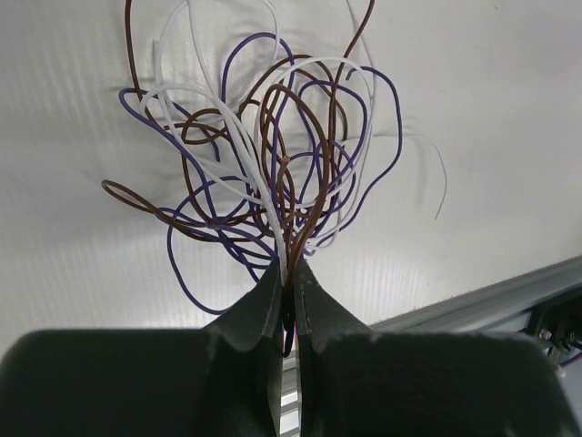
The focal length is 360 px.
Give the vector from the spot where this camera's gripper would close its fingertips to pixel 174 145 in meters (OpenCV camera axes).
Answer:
(-0.047, -0.055, 0.013)

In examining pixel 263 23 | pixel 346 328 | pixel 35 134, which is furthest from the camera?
pixel 263 23

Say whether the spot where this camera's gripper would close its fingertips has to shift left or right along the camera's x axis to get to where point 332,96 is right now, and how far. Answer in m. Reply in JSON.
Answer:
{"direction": "right", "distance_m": 0.029}

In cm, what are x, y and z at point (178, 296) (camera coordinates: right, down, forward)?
(-5.7, 3.8, 19.9)

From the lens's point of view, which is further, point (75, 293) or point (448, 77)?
point (448, 77)

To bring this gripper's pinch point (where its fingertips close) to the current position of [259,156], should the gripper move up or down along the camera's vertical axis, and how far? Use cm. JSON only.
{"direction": "up", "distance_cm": 5.3}

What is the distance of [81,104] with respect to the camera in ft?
0.485

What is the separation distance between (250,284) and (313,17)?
5.91 inches

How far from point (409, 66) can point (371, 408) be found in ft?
0.734

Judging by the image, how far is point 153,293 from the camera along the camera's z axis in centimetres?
19.2

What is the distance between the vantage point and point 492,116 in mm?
255

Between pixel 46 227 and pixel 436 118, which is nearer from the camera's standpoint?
pixel 46 227

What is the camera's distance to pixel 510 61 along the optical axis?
0.243 meters

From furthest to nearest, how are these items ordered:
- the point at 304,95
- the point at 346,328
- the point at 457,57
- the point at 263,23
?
the point at 457,57
the point at 304,95
the point at 263,23
the point at 346,328

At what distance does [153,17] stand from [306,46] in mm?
73

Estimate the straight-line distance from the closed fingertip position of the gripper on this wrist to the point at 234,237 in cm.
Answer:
5.1

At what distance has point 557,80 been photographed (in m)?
0.272

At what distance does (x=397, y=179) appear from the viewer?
9.32 inches

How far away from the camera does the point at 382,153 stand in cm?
22.3

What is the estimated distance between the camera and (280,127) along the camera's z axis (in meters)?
0.188

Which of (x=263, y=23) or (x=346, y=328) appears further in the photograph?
(x=263, y=23)

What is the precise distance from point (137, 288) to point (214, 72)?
115mm

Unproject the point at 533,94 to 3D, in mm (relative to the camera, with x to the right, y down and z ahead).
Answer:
(197, -103, 265)

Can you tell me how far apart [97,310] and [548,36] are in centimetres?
35.0

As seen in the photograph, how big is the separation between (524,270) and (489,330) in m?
0.072

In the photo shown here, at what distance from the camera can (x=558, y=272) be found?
1.291 ft

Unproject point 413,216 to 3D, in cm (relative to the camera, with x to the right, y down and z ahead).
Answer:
(9.7, -0.8, 25.6)
